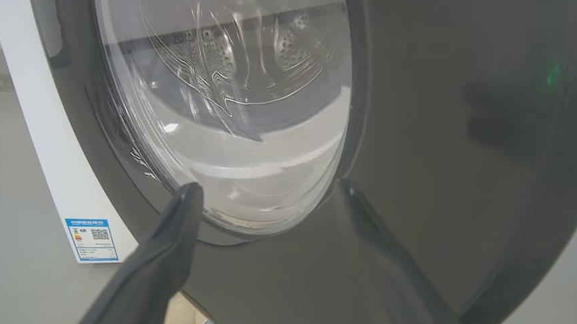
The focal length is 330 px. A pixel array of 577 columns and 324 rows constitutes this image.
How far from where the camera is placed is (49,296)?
0.555 metres

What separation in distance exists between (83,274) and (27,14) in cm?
45.4

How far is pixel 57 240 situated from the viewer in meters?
0.642

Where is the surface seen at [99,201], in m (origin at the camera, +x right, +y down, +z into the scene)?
(-0.296, 0.062, 0.513)

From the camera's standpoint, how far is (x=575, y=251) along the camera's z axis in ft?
2.660

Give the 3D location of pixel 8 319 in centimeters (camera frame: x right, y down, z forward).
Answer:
(-44.3, 25.1, 51.4)

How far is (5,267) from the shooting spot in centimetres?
58.2

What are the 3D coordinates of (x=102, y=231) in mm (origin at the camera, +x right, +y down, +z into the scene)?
(-312, 118, 554)

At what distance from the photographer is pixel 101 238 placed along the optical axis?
0.563m

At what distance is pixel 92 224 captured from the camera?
0.542m

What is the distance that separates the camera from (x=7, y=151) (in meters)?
0.836

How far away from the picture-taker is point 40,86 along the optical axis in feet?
1.295

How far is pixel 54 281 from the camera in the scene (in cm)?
57.7
